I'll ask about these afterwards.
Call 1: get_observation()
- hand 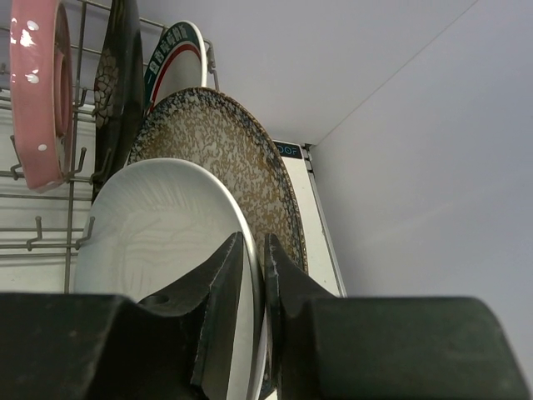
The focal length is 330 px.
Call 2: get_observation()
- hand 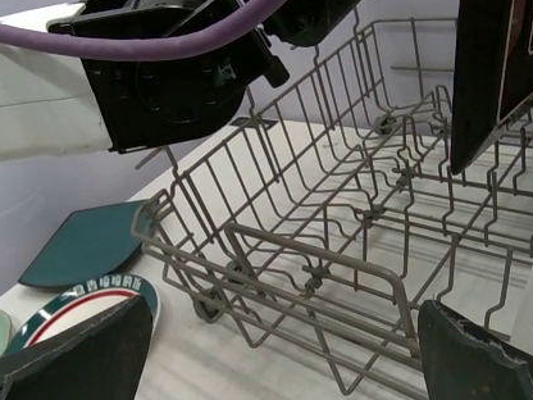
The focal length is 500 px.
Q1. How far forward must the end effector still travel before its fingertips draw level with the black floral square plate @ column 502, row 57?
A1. About 0.251 metres.

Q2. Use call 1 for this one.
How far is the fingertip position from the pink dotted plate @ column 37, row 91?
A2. About 0.216 metres.

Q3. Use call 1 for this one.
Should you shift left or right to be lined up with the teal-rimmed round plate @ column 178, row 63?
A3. Left.

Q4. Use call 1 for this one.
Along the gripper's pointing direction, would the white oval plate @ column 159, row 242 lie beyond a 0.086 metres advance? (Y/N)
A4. N.

